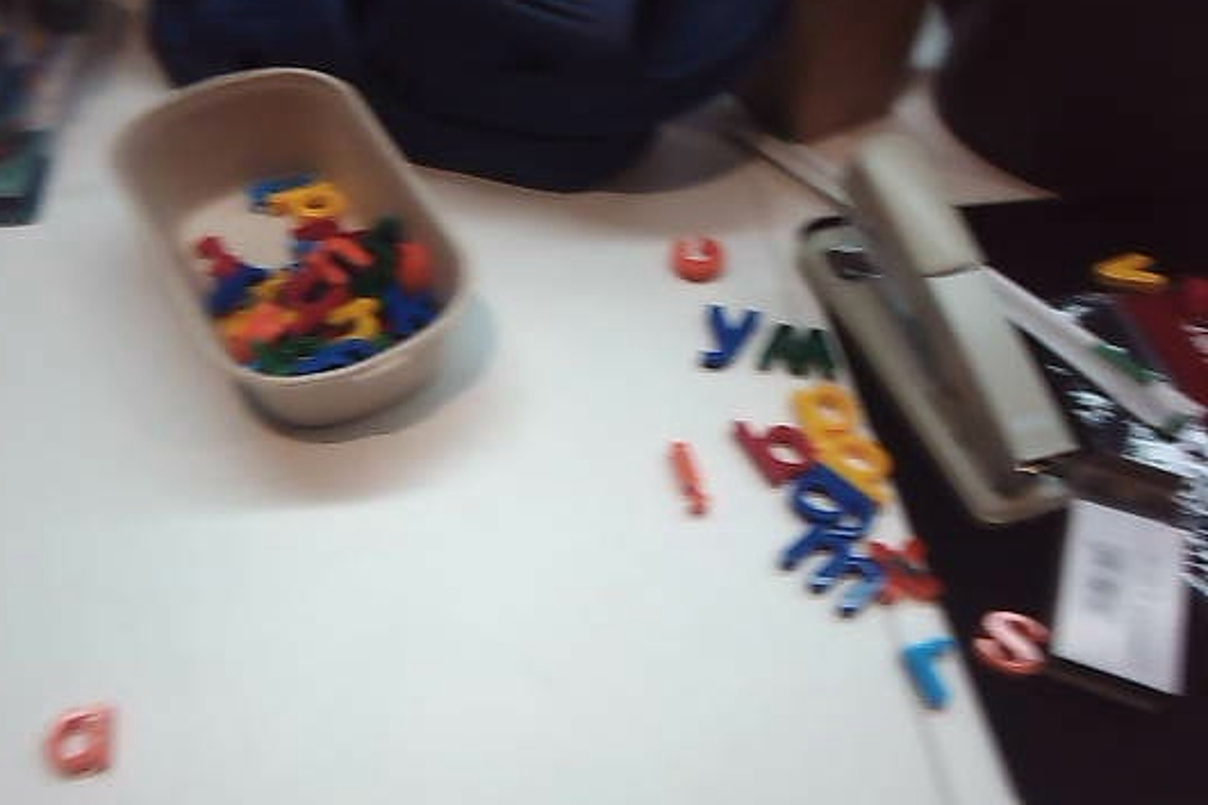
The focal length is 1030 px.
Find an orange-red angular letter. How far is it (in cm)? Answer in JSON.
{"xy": [83, 740], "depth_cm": 35.6}
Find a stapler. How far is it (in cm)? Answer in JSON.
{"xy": [936, 328], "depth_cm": 39.6}
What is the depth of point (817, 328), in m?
0.443
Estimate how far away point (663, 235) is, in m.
0.483
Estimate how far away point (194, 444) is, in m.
0.424
